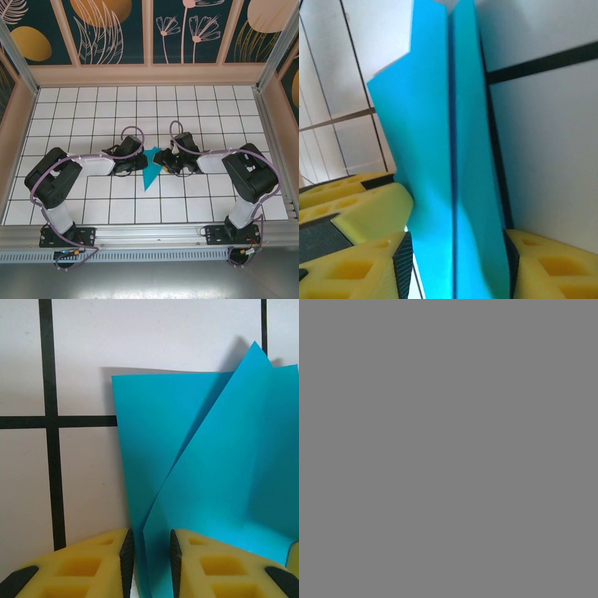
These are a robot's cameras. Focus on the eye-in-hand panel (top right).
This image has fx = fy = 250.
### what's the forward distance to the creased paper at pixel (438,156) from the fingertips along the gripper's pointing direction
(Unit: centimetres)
approx. 2.3 cm

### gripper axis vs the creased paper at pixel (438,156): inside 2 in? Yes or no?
yes

